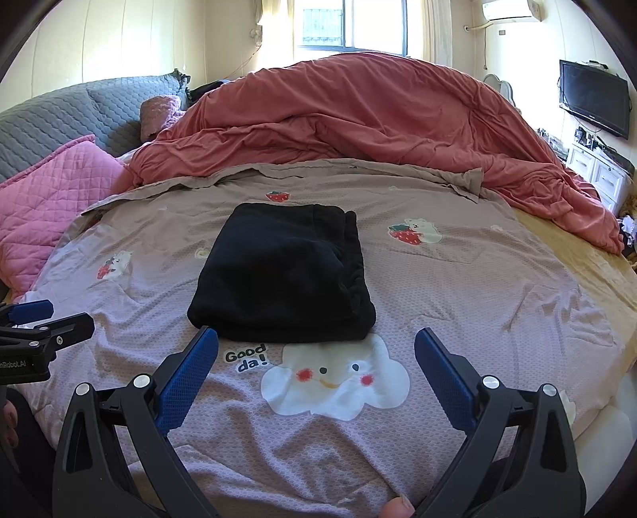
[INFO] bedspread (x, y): 458,303
